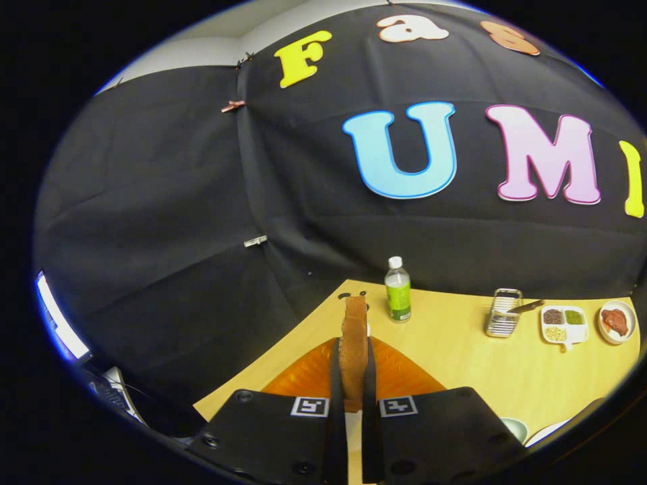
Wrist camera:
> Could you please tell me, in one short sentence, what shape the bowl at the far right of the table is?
The bowl is round.
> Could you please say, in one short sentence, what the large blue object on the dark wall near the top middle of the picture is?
It is a blue letter U.
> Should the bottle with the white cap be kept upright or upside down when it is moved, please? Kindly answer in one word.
Upright.
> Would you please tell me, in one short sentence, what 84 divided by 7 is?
84 divided by 7 is 12.
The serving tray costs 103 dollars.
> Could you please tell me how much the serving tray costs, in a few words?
103 dollars.
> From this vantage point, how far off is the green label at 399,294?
Approx. 0.511 meters
